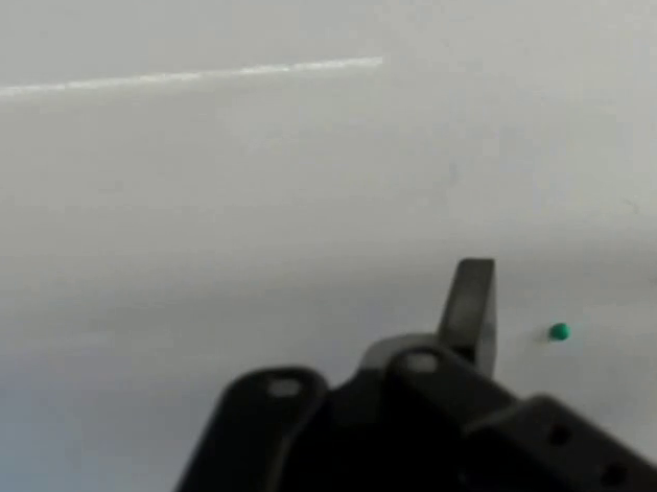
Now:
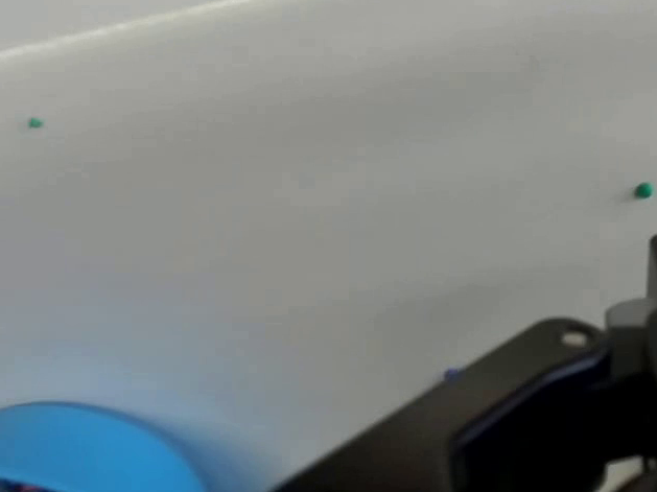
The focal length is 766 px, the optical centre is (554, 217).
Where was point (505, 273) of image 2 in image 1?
hidden
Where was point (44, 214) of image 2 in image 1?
out of view
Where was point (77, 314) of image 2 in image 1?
out of view
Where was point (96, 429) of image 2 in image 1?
out of view
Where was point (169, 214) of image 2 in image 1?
out of view
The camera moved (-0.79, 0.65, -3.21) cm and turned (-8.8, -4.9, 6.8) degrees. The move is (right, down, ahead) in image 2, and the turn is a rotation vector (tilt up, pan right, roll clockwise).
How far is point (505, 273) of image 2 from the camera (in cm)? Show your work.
In image 1: hidden, so can't triangulate
Depth by eye ≈ 32.2 cm
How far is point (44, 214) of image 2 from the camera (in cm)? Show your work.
In image 1: out of view, so can't triangulate
Depth by eye ≈ 29.4 cm
